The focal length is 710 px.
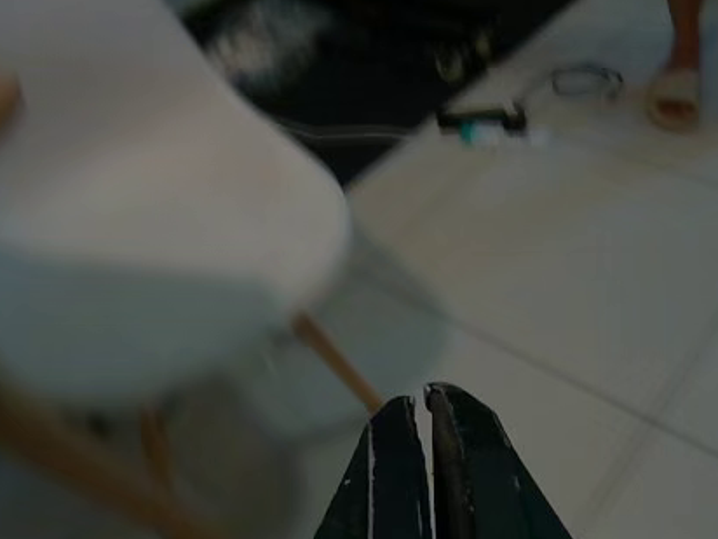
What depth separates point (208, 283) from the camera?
861 millimetres

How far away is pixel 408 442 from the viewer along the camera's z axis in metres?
0.091

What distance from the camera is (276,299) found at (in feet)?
2.809

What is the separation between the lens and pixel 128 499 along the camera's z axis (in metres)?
0.798

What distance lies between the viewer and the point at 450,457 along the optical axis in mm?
87

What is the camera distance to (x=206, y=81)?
0.996 metres

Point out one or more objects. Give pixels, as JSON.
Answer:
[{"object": "tiled floor", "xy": [711, 423]}]

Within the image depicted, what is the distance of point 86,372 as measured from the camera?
0.830 meters

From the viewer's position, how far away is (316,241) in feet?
2.930
